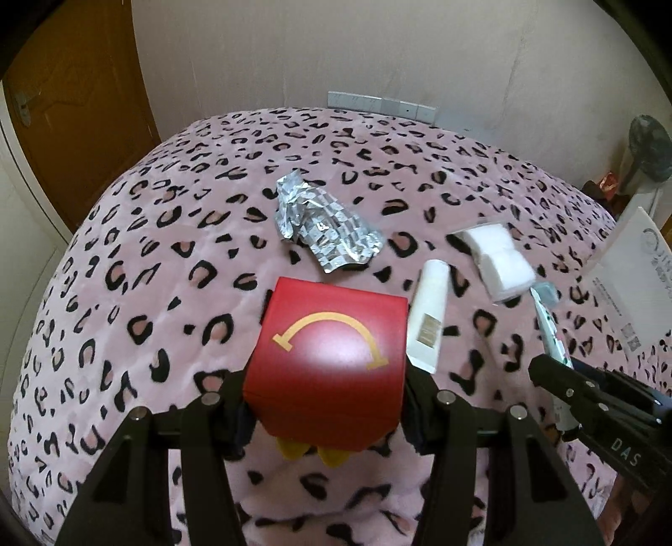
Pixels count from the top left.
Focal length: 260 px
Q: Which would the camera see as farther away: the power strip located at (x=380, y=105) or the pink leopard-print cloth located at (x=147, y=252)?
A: power strip
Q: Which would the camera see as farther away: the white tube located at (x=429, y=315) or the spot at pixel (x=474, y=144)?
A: spot at pixel (x=474, y=144)
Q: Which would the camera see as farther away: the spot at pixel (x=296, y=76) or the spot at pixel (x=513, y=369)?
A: spot at pixel (x=296, y=76)
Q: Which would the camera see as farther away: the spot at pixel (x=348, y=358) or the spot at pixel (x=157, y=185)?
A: spot at pixel (x=157, y=185)
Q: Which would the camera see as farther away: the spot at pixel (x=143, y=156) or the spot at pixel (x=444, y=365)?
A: spot at pixel (x=143, y=156)
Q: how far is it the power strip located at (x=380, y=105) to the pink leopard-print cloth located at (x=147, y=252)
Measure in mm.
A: 1176
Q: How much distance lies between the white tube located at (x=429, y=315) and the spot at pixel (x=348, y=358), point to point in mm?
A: 154
